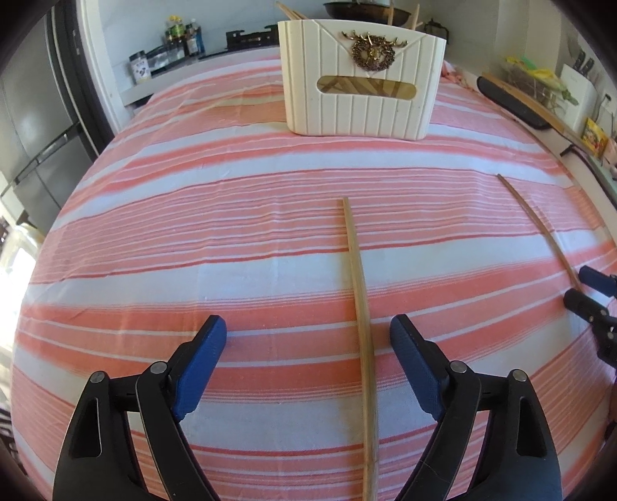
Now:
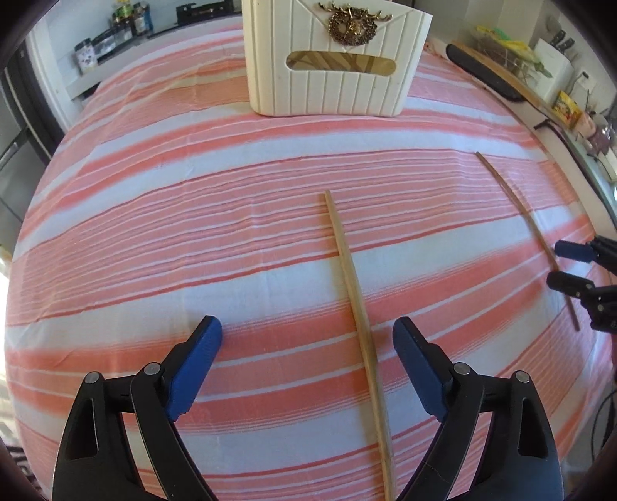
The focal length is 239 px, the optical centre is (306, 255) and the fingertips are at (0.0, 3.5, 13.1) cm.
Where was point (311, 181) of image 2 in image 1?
[331, 189]
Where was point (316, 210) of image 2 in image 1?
[332, 212]
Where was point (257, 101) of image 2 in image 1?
[292, 121]
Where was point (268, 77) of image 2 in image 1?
[302, 99]
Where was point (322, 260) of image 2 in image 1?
[332, 254]
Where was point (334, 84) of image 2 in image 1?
[360, 107]
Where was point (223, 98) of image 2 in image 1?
[264, 118]
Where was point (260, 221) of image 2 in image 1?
[280, 217]
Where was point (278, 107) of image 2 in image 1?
[310, 127]
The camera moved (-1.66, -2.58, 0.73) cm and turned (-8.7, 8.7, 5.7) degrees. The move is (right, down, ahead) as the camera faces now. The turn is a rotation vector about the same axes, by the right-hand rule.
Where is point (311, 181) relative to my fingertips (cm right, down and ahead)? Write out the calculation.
In image 1: (331, 189)
Lens distortion: small
With the camera's turn undone = (331, 189) rotated by (8.7, -8.7, -5.7) degrees = (286, 148)
Shift in y = 148 - 181 = -33 px
Pixels from centre = 148 - 255 = -107 px
Depth = (focal length · move down - pixels from centre · move ahead) / shift = (239 · (-2.58) - (-107) · 0.73) / (-33) = (-616.62 - (-78.11)) / (-33) = -538.51 / (-33) = 16.3 cm
Right of the camera ≈ 0.4 cm
Down from the camera ≈ -5.2 cm
Offset = (right, down, depth) - fingertips = (0.4, -5.2, 16.3) - (0.0, 3.5, 13.1) = (0.4, -8.7, 3.2) cm
If I closed now, would that point be between the fingertips? no
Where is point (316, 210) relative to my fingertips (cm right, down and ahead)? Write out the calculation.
In image 1: (332, 212)
Lens distortion: small
With the camera's turn undone = (332, 212) rotated by (8.7, -8.7, -5.7) degrees = (289, 173)
Shift in y = 173 - 210 = -37 px
Pixels from centre = 173 - 255 = -82 px
Depth = (focal length · move down - pixels from centre · move ahead) / shift = (239 · (-2.58) - (-82) · 0.73) / (-37) = (-616.62 - (-59.86)) / (-37) = -556.76 / (-37) = 15.0 cm
Right of the camera = (x - centre x) · depth / focal length = (316 - 306) · 15.0 / 239 = 0.6 cm
Down from the camera = (y - centre y) · depth / focal length = (210 - 255) · 15.0 / 239 = -2.8 cm
Offset = (right, down, depth) - fingertips = (0.6, -2.8, 15.0) - (0.0, 3.5, 13.1) = (0.6, -6.3, 1.9) cm
If I closed now, would that point be between the fingertips? no
